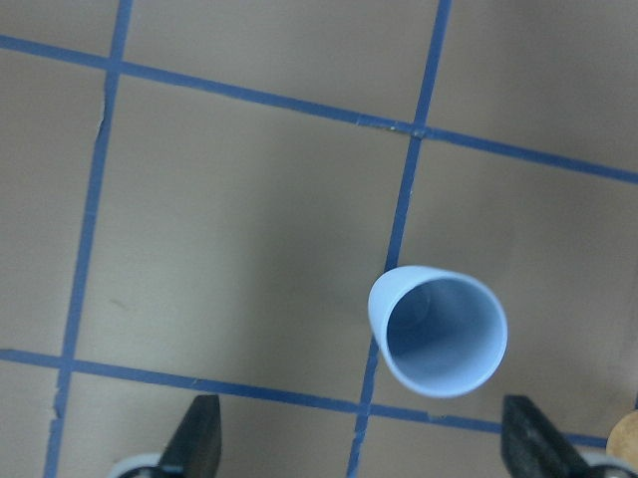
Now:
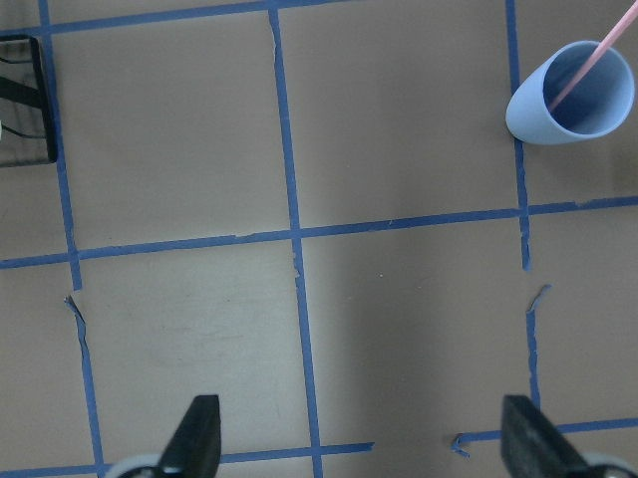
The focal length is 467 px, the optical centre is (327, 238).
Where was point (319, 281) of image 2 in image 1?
[84, 432]
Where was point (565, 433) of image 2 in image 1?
out of view
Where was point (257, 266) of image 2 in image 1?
[5, 393]
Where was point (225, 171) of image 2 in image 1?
out of view
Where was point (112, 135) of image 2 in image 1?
out of view
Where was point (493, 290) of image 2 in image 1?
out of view
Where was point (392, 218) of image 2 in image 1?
[200, 377]
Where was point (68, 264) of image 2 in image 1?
out of view
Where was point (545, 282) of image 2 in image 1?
out of view
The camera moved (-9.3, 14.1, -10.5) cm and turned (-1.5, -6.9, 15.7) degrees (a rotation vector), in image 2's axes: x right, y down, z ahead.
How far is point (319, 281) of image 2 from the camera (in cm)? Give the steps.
In image 1: (84, 432)
Lens distortion: small
Without the rotation = (84, 432) rotated by (1.5, 6.9, -15.7) degrees = (208, 457)
Disparity in y = 457 - 281 = 176 px
Pixels from centre = 457 - 238 = 219 px
Depth = (focal length × move down - pixels from centre × move ahead) / disparity = (467 × 14.1 - 219 × (-10.5)) / 176 = (6584.7 - (-2299.5)) / 176 = 8884.2 / 176 = 50.5 cm
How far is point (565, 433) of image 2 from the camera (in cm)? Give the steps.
In image 1: out of view, so can't triangulate
Estimated depth ≈ 51.1 cm
